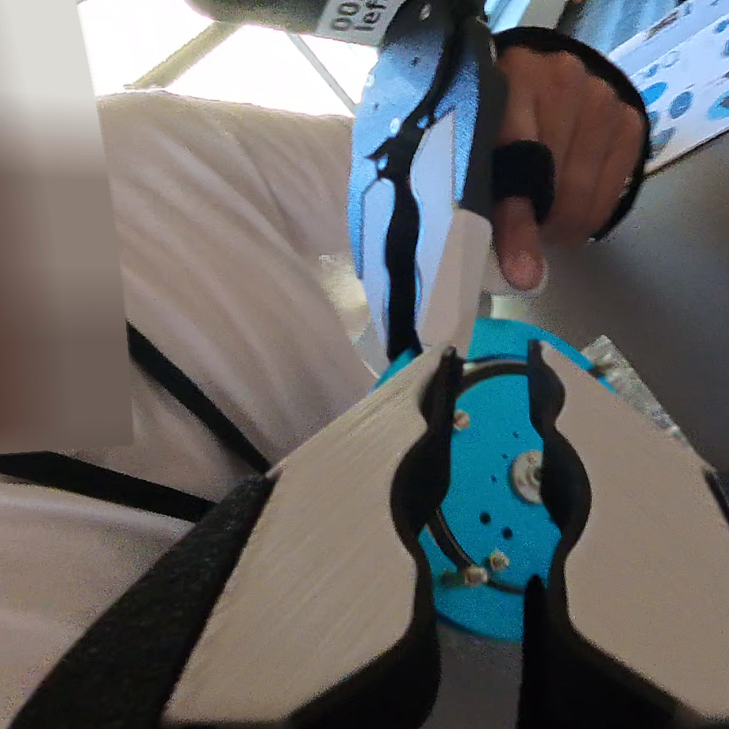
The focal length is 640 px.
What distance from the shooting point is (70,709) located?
69 millimetres

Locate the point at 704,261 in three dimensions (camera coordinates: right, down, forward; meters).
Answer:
(0.189, -0.057, 0.326)

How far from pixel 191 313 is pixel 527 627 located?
0.280 metres

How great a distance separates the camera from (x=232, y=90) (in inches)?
105.13

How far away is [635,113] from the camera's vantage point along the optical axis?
0.277m

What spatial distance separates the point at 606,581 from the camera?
2.79 inches

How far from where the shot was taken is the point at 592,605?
68 mm

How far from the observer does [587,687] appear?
6.4 cm

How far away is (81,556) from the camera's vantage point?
1.088 ft

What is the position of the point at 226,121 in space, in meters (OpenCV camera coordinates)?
(-0.083, -0.158, 0.467)

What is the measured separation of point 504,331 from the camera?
0.786ft

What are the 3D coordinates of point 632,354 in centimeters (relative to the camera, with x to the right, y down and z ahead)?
(14.4, -0.5, 31.9)

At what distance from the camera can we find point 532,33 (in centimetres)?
26.6
